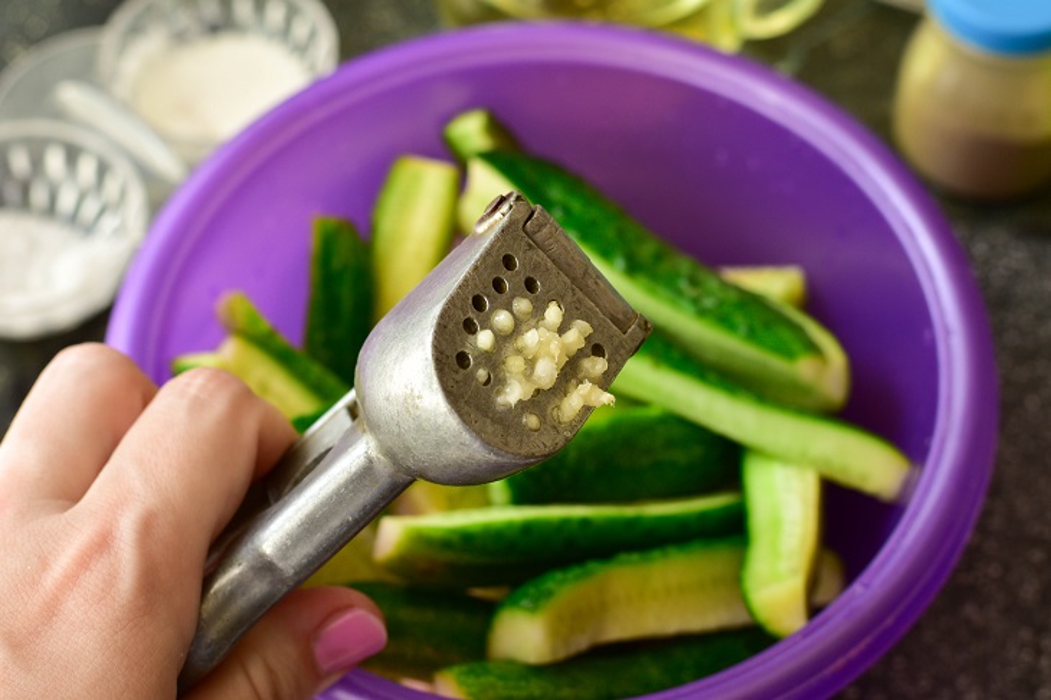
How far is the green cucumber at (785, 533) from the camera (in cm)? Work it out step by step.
Endpoints: (781, 461), (781, 637)
True size: about 4.1 cm
Size in pixels = 637 - 461 = 176 px
Focal length: about 1890 px
Distance from the camera = focal length * true size / size in pixels = 1890 * 4.1 / 176 = 44.0 cm
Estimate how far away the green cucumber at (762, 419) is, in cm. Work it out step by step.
Endpoints: (628, 361), (909, 476)
True size: about 7.2 cm
Size in pixels = sqrt((909 - 628)^2 + (476 - 361)^2) = 304 px
Distance from the camera = focal length * true size / size in pixels = 1890 * 7.2 / 304 = 44.8 cm
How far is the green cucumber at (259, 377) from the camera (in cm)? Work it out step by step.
Endpoints: (190, 353), (324, 408)
True size: about 3.6 cm
Size in pixels = sqrt((324 - 190)^2 + (408 - 353)^2) = 145 px
Distance from the camera = focal length * true size / size in pixels = 1890 * 3.6 / 145 = 46.9 cm
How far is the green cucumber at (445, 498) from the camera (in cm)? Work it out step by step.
Endpoints: (388, 510), (489, 498)
True size: about 2.5 cm
Size in pixels = sqrt((489 - 388)^2 + (510 - 498)^2) = 102 px
Distance from the camera = focal length * true size / size in pixels = 1890 * 2.5 / 102 = 46.3 cm
